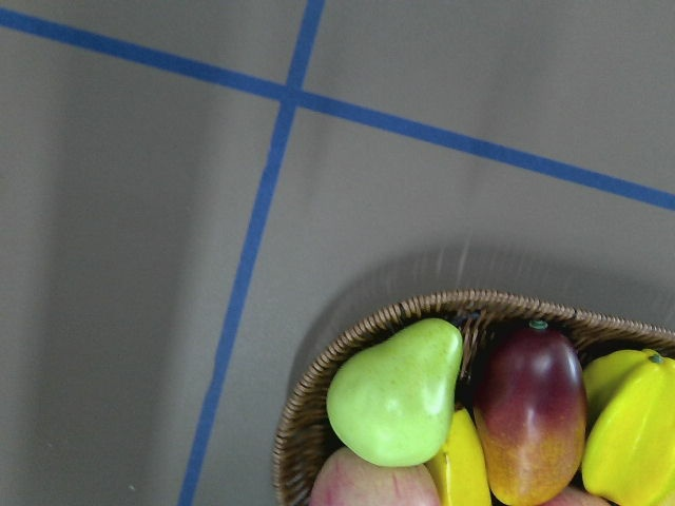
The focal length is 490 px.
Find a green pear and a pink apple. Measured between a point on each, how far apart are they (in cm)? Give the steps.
Green pear: at (390, 401), depth ≈ 26.4 cm
Pink apple: at (348, 480), depth ≈ 27.8 cm
Offset across the image ≈ 5.4 cm
Depth offset = 27.8 - 26.4 = 1.4 cm
Straight-line distance = sqrt(offset across the image^2 + depth offset^2) = sqrt(5.4^2 + 1.4^2) = 5.6 cm
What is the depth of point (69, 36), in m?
0.278
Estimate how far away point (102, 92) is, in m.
0.285
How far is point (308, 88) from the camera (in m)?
0.290
